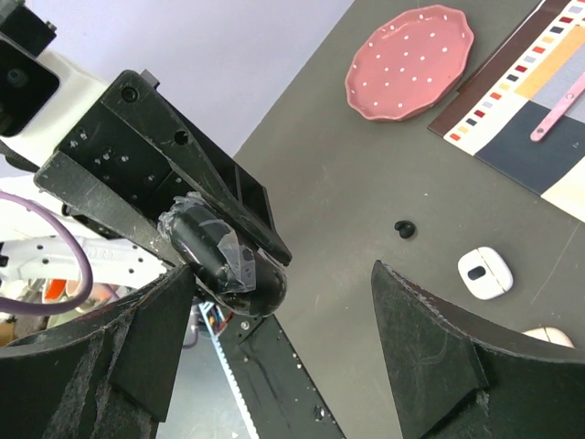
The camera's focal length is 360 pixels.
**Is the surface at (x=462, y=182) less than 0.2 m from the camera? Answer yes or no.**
no

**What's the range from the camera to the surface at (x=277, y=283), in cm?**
roughly 14.7 cm

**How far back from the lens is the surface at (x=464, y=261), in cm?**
roughly 39.5 cm

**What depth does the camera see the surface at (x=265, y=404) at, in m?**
roughly 0.515 m

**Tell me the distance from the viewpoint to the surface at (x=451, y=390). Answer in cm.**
roughly 7.8 cm

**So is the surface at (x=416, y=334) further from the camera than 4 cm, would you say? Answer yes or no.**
yes

